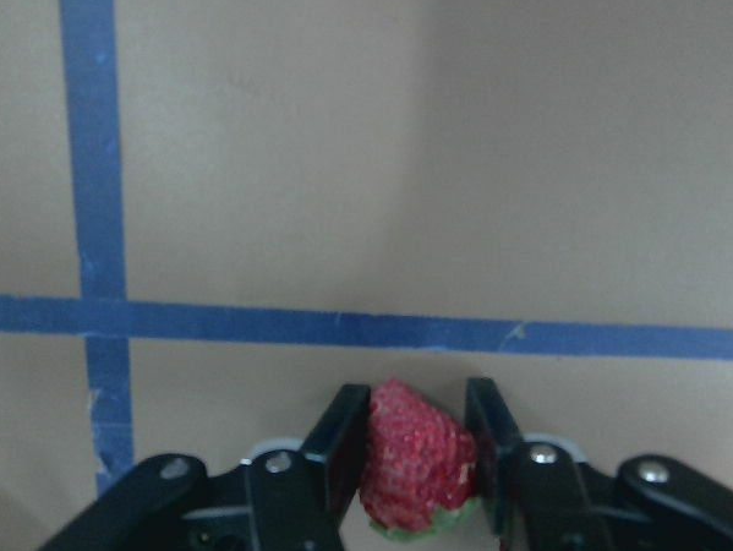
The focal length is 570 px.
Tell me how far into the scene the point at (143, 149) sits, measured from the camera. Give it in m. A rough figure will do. 0.12 m
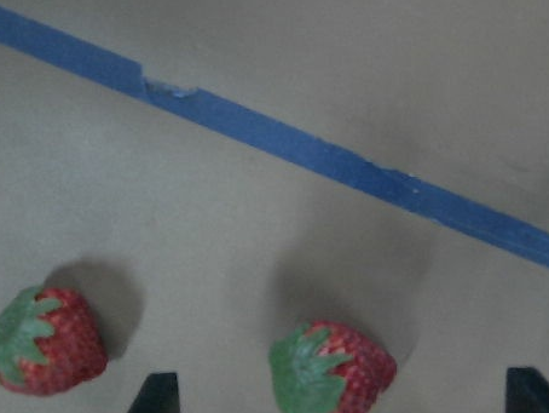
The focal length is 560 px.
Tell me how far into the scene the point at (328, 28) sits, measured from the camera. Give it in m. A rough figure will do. 0.14 m
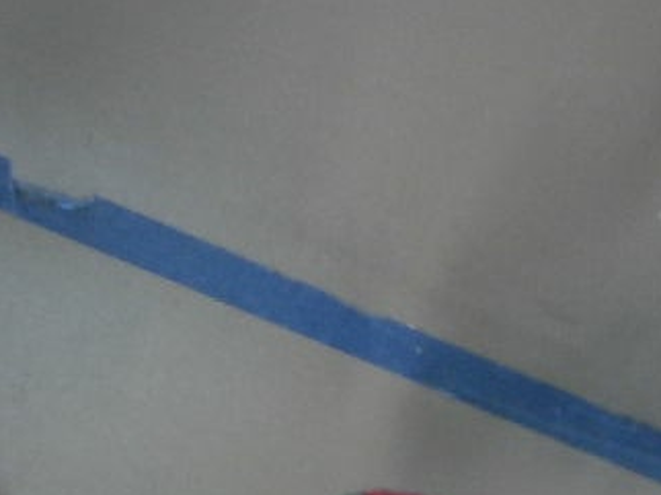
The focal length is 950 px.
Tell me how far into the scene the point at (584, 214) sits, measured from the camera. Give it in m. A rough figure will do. 0.17 m
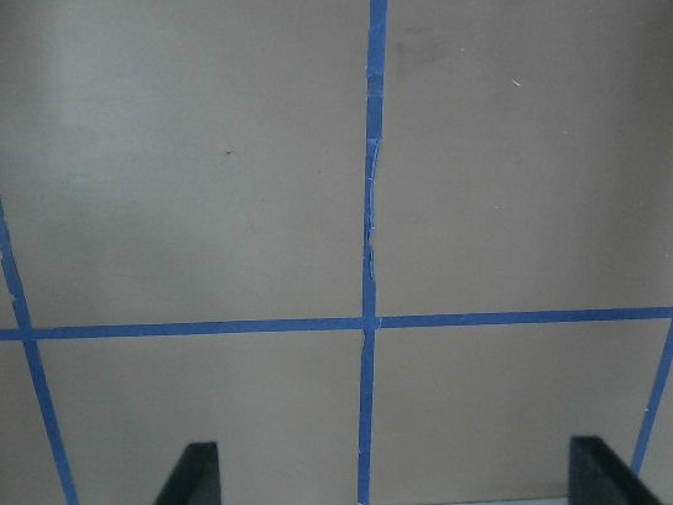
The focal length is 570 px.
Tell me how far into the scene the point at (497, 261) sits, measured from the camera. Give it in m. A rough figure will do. 0.41 m
